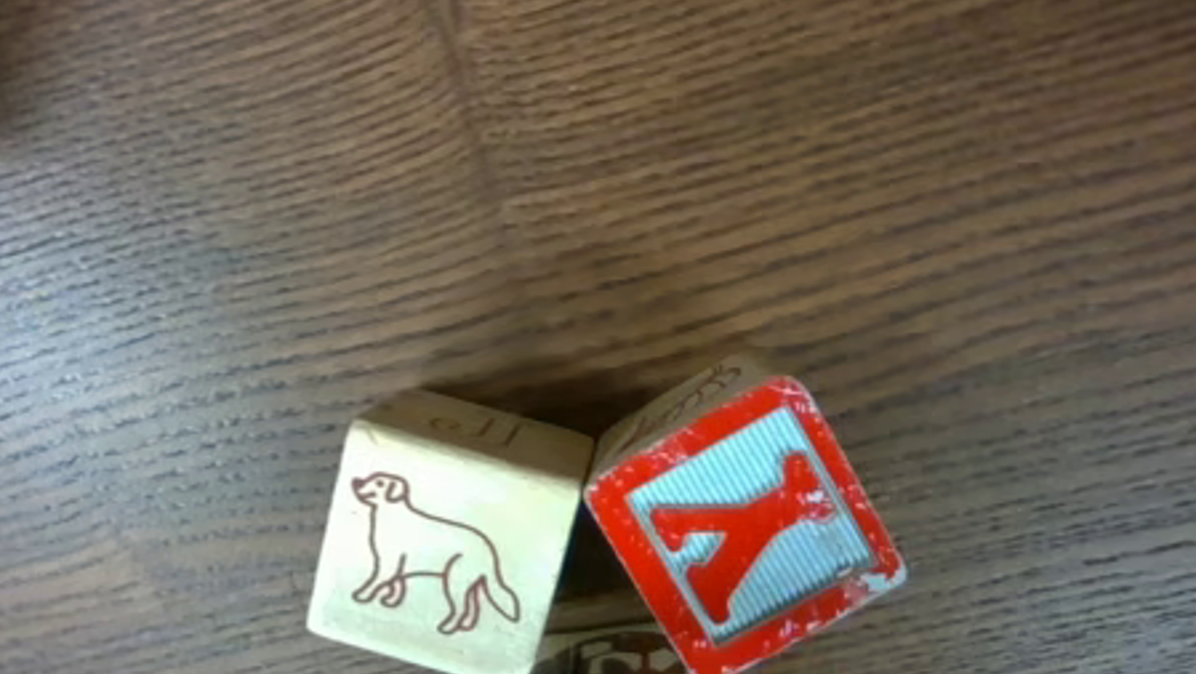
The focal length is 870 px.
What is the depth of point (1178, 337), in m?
0.126
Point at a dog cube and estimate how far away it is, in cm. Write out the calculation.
Pixel: (438, 550)
Edges: (332, 505), (564, 566)
Apparent span = √((564 - 332)² + (566 - 505)²) = 240 px
Actual span ≈ 3.0 cm
Depth = focal length · actual span / apparent span = 870 · 3.0 / 240 = 10.9 cm
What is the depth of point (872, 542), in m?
0.103
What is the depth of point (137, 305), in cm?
13.7
